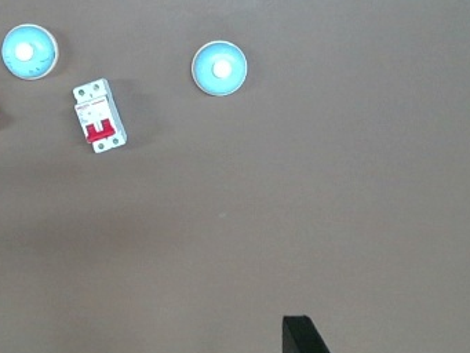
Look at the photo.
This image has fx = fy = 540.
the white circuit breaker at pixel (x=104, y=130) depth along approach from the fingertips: 418 millimeters
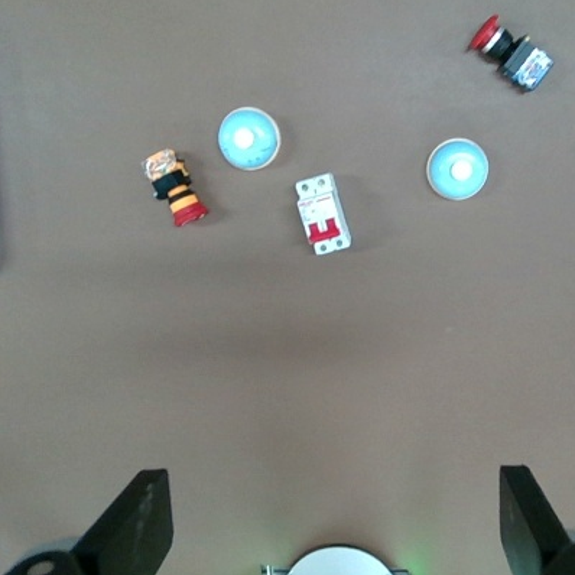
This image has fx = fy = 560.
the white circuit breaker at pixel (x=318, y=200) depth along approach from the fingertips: 397 millimeters
